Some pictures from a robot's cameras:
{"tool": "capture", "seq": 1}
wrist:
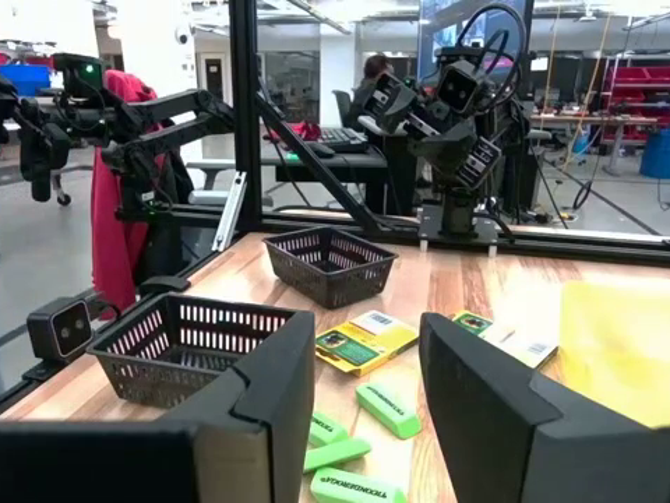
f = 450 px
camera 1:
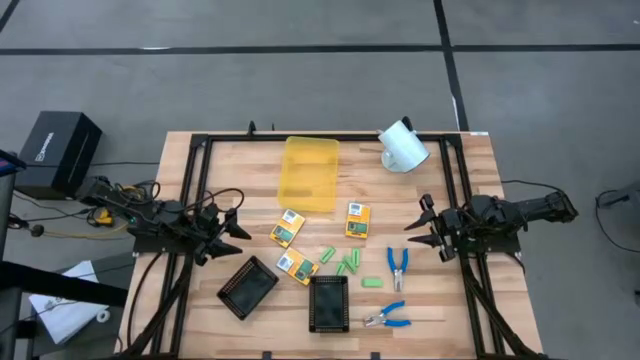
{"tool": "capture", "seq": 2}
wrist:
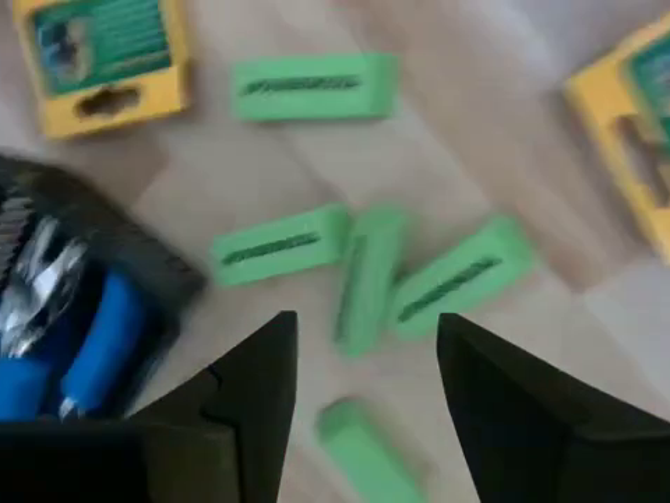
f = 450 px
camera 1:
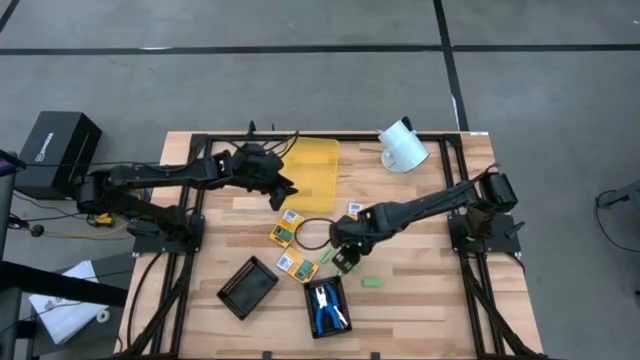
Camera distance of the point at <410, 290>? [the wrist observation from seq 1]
About 591 millimeters.

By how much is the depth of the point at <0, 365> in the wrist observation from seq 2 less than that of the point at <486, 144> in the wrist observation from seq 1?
389 millimeters.

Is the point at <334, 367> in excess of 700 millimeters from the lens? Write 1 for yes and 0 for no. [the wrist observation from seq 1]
0

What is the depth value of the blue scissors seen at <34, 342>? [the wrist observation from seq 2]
About 184 millimeters.

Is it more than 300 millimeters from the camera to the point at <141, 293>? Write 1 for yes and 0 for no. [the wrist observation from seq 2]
0

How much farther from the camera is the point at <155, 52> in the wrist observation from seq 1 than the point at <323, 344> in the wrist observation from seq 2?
3501 millimeters.

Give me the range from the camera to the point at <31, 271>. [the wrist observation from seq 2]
About 182 millimeters.

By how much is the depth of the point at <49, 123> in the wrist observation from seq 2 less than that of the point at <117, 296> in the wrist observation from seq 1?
1116 millimeters.

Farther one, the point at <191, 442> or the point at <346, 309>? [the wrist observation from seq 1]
The point at <346, 309>.

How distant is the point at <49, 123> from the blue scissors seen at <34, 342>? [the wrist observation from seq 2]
About 92 millimeters.

